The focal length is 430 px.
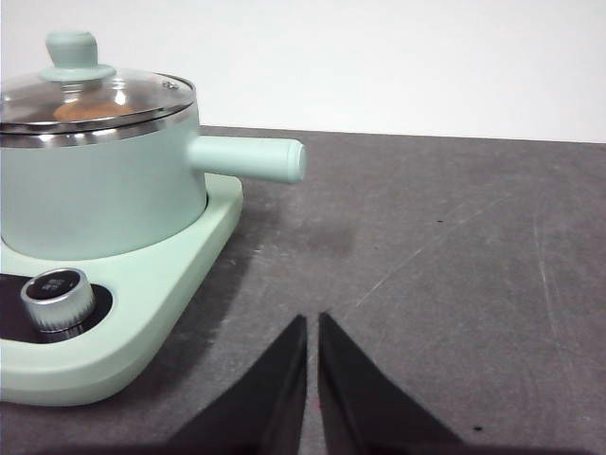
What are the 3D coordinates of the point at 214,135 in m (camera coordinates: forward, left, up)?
(0.704, 0.158, 0.150)

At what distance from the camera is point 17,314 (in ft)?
0.789

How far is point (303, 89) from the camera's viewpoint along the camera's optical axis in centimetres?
70.2

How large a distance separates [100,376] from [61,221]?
11.3cm

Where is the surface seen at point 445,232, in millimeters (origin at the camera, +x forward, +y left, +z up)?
(434, -137, -7)

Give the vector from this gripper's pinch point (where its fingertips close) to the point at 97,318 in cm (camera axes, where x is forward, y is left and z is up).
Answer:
(11.6, 12.0, -2.2)

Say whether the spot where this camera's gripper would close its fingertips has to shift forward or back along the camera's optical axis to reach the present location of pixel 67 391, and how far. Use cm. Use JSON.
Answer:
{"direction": "forward", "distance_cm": 9.2}

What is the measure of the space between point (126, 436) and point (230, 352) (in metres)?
0.079

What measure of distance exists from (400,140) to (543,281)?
14.78 inches

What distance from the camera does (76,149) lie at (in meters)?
0.257

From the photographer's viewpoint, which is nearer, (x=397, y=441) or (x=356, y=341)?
(x=397, y=441)

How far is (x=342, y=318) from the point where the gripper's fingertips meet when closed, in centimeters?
20.4

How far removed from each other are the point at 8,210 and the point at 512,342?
0.354 metres

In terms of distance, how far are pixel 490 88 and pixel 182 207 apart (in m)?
0.540

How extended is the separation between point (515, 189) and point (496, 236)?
13.1 centimetres

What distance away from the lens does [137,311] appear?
0.247m

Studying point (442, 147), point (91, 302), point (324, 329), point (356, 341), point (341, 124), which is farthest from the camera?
point (341, 124)

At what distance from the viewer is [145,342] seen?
0.239 m

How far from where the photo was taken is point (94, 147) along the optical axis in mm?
260

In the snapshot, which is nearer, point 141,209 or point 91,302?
point 91,302

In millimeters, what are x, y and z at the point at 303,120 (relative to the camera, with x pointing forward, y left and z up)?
(726, 12, 179)

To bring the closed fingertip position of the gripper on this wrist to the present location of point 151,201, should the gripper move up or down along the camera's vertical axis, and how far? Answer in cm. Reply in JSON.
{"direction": "up", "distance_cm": 4.7}

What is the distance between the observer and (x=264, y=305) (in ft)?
1.097

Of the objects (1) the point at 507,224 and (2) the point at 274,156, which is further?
(1) the point at 507,224

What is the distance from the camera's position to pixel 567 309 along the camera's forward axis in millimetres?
332

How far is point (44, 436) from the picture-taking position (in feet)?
0.777

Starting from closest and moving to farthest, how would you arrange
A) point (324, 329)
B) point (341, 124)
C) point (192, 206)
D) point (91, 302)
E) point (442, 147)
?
point (324, 329), point (91, 302), point (192, 206), point (442, 147), point (341, 124)
